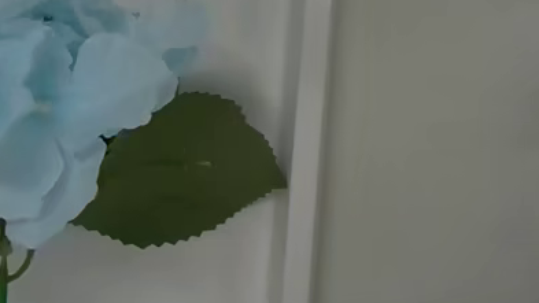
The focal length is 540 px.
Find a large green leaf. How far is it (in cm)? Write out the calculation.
Pixel: (195, 163)
Edges: (85, 227), (253, 127)
Size in pixels = √((253 − 85)² + (227 − 127)²) = 196 px
True size ≈ 9.3 cm
Depth = focal length × true size / size in pixels = 540 × 9.3 / 196 = 25.6 cm
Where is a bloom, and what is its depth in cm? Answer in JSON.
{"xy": [58, 69], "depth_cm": 16.0}
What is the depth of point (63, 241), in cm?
26.1
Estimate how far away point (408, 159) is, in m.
0.293
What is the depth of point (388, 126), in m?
0.291
